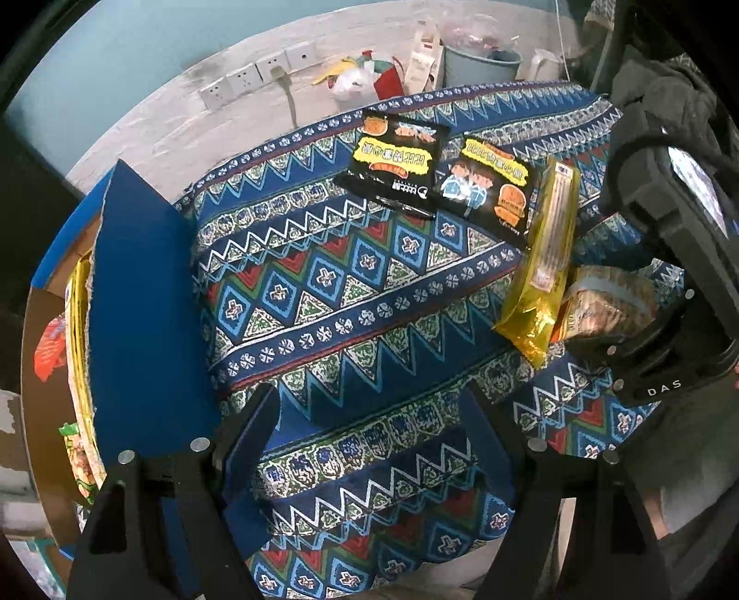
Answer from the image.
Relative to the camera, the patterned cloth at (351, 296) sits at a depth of 20.1 cm.
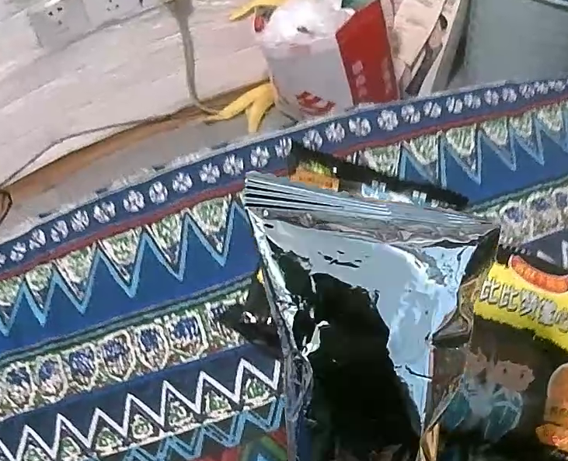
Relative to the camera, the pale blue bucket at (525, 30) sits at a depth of 63.9 cm.
